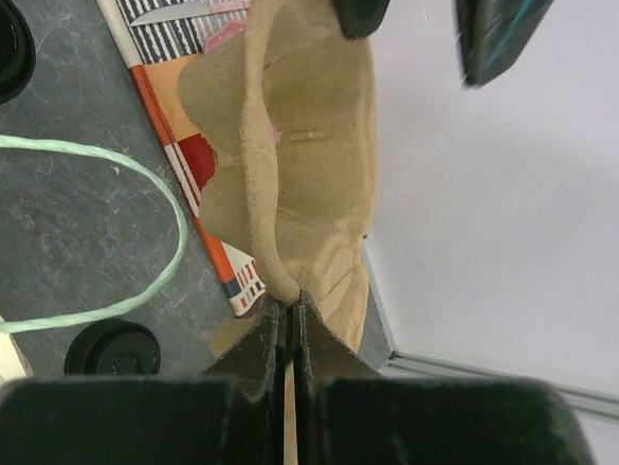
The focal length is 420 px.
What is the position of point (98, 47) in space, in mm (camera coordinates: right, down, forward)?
(-229, -202, 444)

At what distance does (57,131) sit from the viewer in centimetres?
41.2

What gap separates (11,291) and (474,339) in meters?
0.683

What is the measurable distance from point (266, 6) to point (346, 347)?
0.281 feet

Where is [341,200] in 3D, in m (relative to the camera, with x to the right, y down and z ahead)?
(0.014, -0.014, 0.186)

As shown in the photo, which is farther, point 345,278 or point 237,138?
point 345,278

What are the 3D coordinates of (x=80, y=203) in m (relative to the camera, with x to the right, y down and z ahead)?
(-0.240, -0.030, 0.426)

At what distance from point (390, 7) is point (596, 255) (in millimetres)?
434

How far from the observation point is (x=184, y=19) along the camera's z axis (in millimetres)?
515

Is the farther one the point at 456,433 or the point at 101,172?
the point at 101,172

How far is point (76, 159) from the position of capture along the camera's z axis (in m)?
0.424

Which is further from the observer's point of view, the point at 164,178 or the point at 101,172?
the point at 164,178

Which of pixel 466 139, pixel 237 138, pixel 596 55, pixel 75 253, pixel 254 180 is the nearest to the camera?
pixel 254 180

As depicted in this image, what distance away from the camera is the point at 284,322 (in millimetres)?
111

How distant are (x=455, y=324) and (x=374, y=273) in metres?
0.171

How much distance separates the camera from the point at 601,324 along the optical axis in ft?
1.913

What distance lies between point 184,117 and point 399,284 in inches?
19.06

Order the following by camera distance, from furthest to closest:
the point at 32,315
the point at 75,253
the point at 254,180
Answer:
the point at 75,253 → the point at 32,315 → the point at 254,180

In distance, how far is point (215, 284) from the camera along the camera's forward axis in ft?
1.767

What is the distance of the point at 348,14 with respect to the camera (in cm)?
13.0

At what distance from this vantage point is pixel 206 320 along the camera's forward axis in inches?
20.77

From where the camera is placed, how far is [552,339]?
2.090ft

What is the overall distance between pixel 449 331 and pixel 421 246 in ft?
0.566
